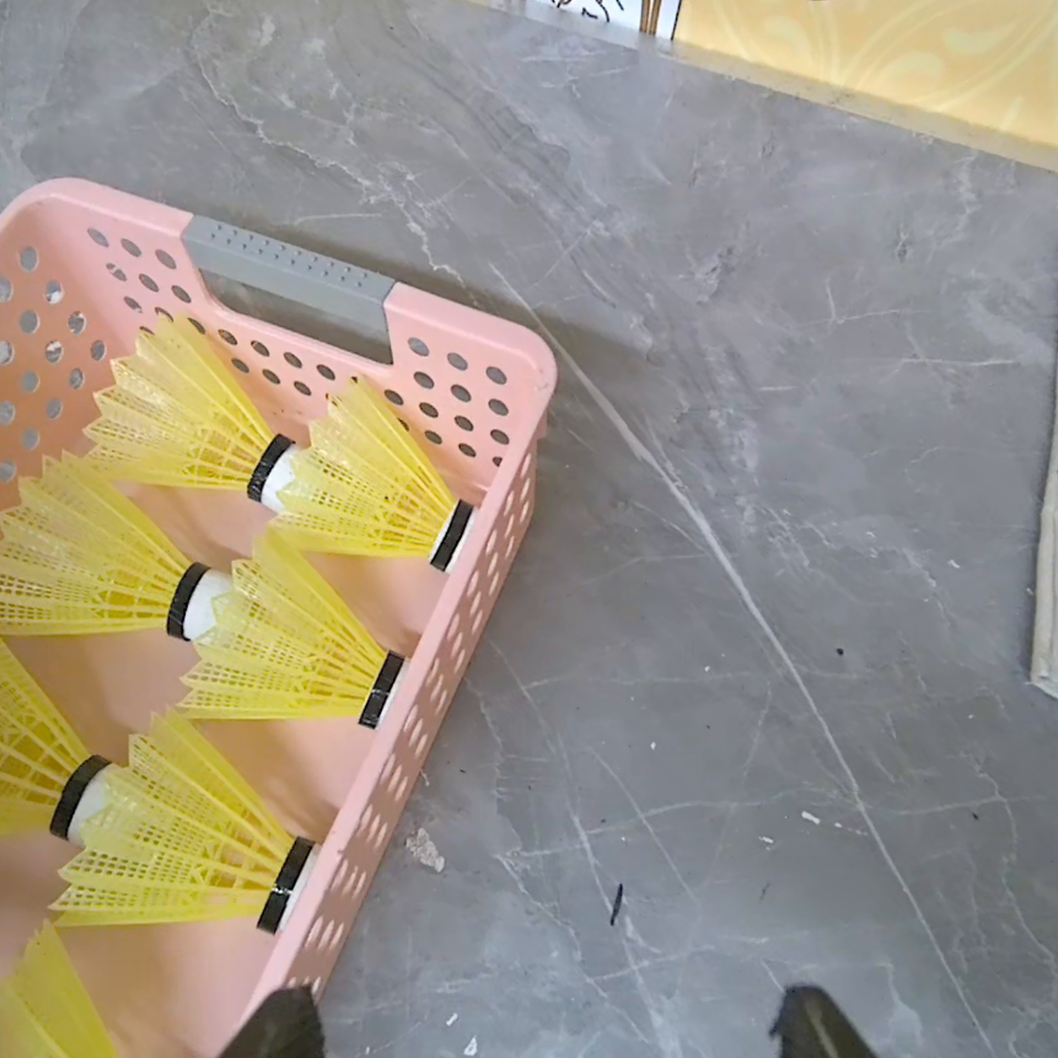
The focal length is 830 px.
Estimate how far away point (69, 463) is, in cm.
29.6
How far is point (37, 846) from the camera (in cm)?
28.6
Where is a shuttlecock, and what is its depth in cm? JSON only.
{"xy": [89, 567], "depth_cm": 28.7}
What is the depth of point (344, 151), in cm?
43.6
